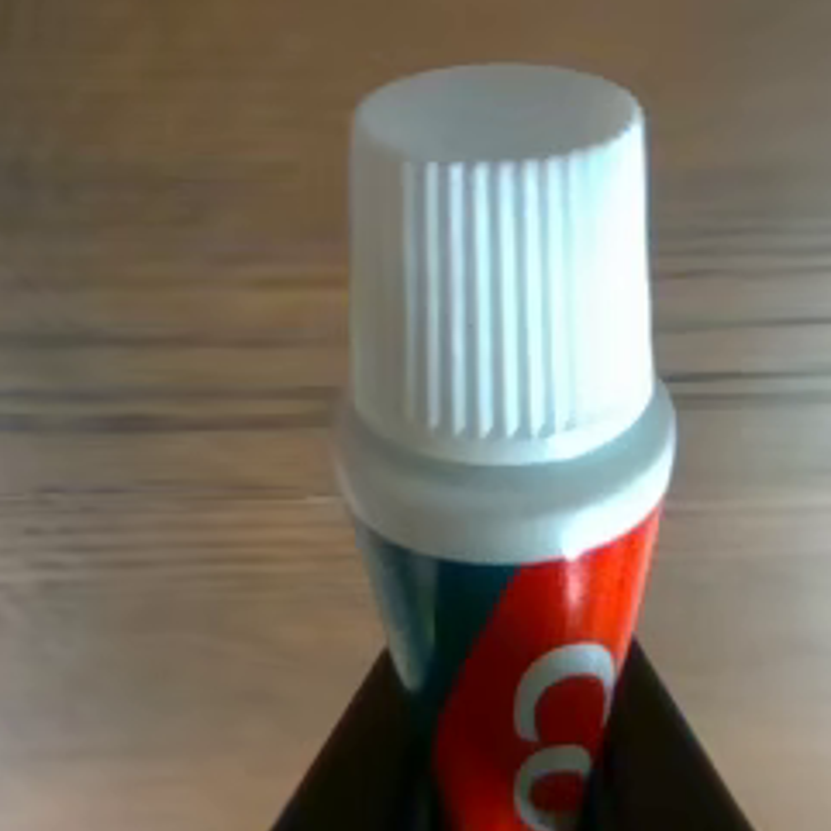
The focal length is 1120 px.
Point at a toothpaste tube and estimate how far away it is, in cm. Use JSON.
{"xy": [508, 412], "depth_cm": 6.1}
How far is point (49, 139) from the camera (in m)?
0.131
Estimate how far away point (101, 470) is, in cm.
14.9
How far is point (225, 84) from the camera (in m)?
0.132
